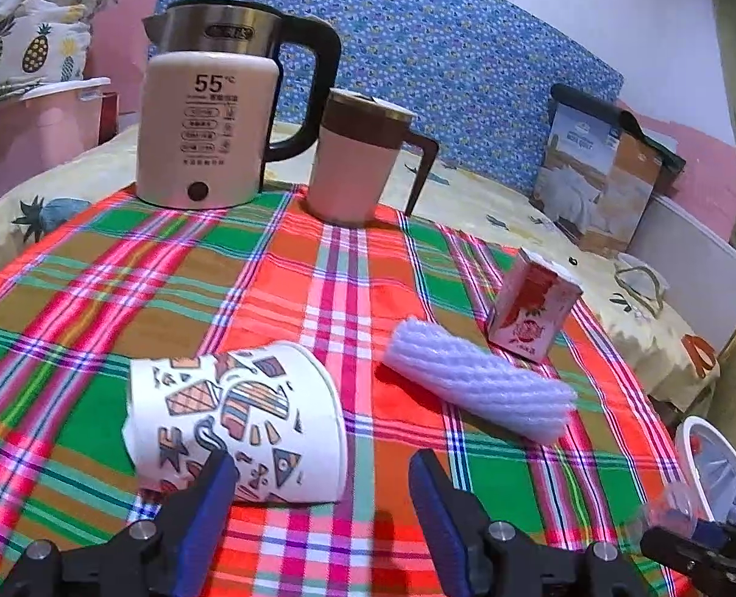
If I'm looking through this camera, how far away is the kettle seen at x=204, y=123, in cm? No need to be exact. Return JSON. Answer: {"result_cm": 29}
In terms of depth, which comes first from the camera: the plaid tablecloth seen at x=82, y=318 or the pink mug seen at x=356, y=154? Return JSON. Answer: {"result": "plaid tablecloth"}
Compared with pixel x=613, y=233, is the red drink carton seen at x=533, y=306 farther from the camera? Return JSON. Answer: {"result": false}
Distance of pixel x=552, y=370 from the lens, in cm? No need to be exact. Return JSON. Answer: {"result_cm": 27}
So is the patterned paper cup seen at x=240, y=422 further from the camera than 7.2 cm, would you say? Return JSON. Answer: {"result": true}
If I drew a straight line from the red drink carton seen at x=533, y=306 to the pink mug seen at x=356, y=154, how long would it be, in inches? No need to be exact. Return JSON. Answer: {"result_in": 8}
